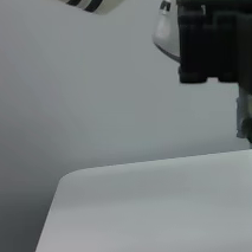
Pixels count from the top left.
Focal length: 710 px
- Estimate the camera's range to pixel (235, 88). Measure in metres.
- 0.798 m.
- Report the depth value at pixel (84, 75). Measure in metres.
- 0.794 m.
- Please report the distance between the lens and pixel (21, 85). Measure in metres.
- 0.797 m.
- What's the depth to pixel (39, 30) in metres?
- 0.778 m.
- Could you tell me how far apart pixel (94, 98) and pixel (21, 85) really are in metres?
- 0.078 m.
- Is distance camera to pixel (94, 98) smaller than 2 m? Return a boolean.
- True
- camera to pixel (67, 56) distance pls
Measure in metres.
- 0.787 m.
